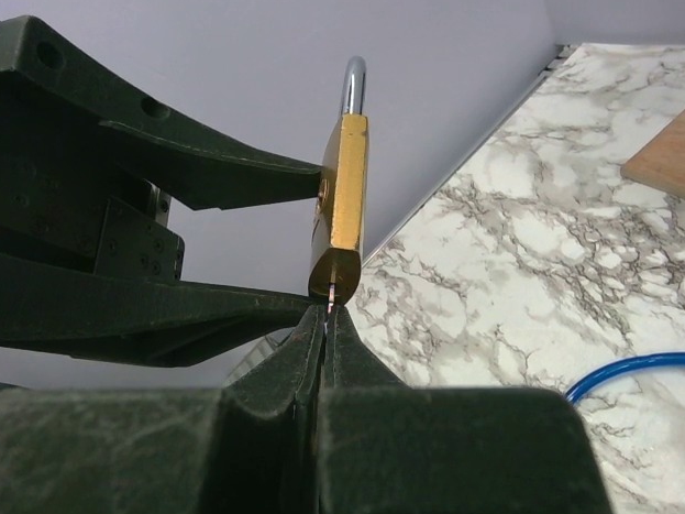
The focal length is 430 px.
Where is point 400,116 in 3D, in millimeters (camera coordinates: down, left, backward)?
(-226, -93, -691)

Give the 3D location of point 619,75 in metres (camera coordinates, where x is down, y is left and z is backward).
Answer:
(-0.275, -0.420, -0.645)

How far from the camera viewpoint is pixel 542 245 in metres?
0.550

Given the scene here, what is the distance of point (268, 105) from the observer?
58.5 centimetres

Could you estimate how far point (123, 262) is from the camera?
168mm

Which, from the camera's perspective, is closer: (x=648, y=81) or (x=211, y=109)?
(x=211, y=109)

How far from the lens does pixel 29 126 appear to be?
0.436ft

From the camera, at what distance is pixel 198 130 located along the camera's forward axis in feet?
0.529

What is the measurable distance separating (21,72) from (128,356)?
0.096 meters

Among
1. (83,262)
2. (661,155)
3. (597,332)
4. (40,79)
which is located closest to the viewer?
(40,79)

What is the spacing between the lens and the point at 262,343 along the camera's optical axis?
0.741m

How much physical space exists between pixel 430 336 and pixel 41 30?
0.514m

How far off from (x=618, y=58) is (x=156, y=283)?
2.586 feet

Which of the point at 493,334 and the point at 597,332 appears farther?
the point at 493,334

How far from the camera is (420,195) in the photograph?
0.767 metres

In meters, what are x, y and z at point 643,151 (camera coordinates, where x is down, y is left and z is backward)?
(-0.133, -0.379, -0.533)

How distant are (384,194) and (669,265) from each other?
414mm

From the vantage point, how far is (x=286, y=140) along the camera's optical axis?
617mm

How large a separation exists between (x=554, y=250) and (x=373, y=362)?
516 millimetres

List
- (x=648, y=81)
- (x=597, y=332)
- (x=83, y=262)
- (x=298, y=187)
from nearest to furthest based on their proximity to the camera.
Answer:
(x=83, y=262) < (x=298, y=187) < (x=597, y=332) < (x=648, y=81)

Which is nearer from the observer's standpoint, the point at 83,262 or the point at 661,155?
the point at 83,262

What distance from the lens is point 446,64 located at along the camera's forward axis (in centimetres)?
69.5

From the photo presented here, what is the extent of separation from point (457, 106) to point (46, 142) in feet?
2.308
